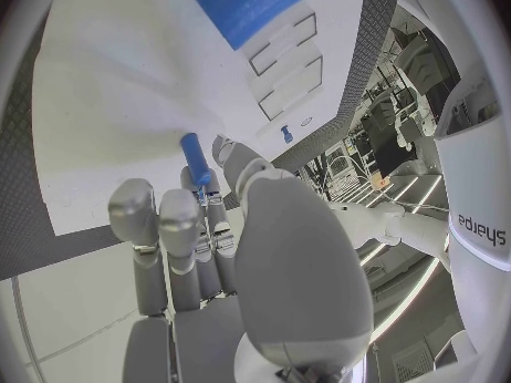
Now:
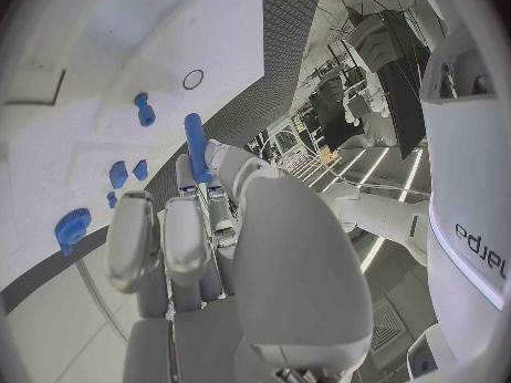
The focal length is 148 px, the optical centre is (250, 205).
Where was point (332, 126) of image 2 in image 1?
[384, 150]
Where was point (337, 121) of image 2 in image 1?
[389, 145]
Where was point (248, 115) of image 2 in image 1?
[319, 139]
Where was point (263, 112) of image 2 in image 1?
[329, 137]
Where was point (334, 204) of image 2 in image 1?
[381, 219]
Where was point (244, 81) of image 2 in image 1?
[326, 118]
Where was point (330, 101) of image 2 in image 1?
[381, 124]
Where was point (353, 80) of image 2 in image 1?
[404, 102]
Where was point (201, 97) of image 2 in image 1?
[303, 126]
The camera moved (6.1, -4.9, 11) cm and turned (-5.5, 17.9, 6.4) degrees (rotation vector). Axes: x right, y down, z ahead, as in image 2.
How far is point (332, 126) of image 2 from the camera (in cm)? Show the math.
Same point in image 1: (384, 150)
Lens distortion: too large to triangulate
Depth by eye ≈ 267.1 cm
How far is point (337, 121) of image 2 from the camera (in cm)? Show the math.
Same point in image 1: (389, 145)
Lens distortion: too large to triangulate
Depth by eye ≈ 261.7 cm
